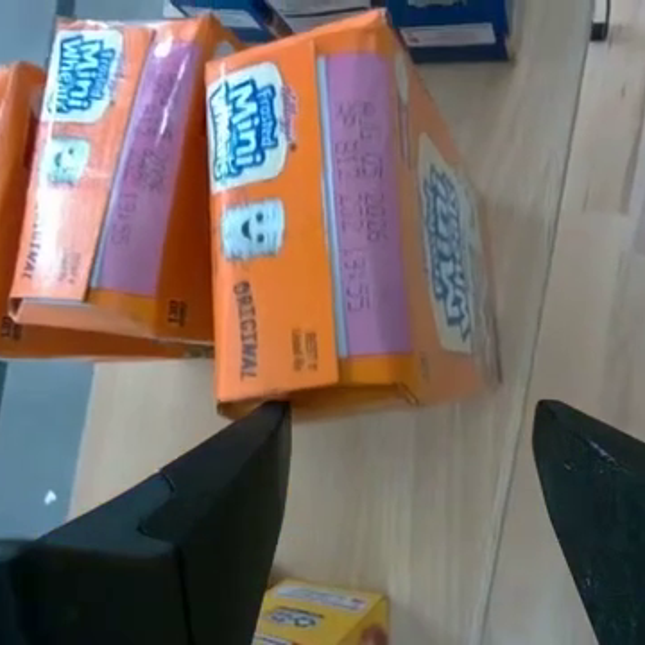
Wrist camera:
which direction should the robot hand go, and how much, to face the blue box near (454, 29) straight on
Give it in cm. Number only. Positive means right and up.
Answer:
(2.0, 8.4)
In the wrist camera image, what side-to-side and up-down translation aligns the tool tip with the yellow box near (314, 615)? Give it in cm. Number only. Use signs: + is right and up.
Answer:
(-2.9, -11.0)
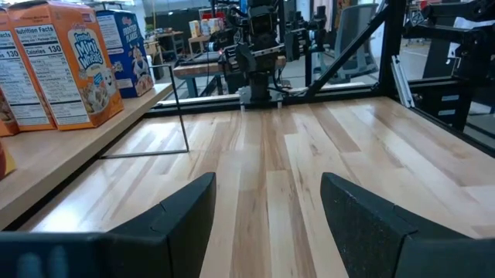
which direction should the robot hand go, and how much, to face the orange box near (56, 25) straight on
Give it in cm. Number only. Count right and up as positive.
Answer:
(-18.9, 7.7)
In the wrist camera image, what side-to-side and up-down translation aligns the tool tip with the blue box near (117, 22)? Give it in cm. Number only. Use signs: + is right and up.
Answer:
(-19.4, 9.3)
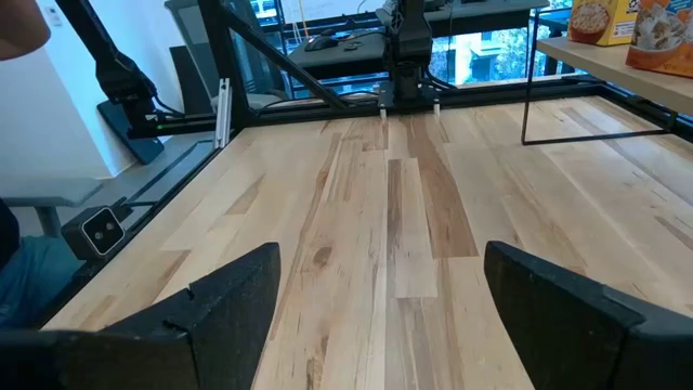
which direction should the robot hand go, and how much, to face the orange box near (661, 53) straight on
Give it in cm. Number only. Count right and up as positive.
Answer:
(22.4, 6.3)
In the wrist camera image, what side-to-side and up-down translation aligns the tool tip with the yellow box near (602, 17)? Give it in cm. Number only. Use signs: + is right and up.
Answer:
(25.1, 10.2)
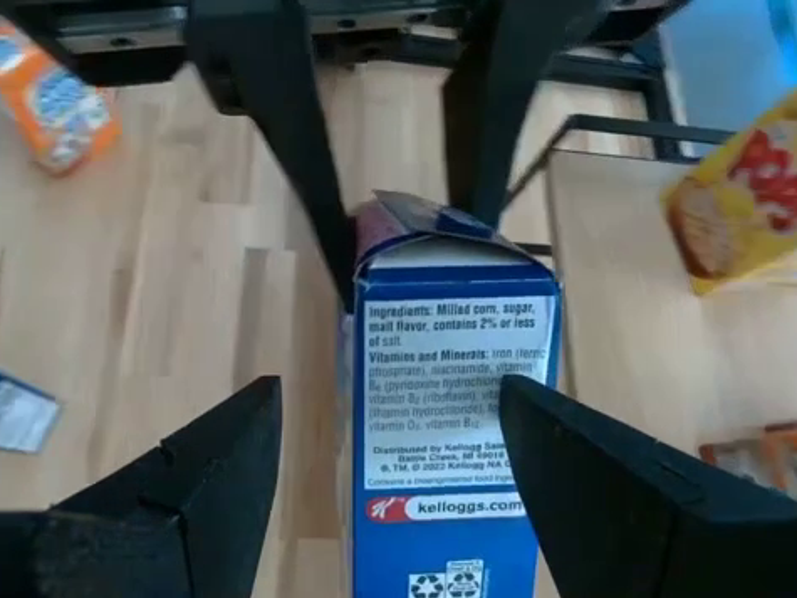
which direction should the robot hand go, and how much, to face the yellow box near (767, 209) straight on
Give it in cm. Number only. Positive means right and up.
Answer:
(21.0, 0.2)
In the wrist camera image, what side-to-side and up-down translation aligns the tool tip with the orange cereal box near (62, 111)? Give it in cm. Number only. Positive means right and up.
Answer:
(-23.1, 4.7)
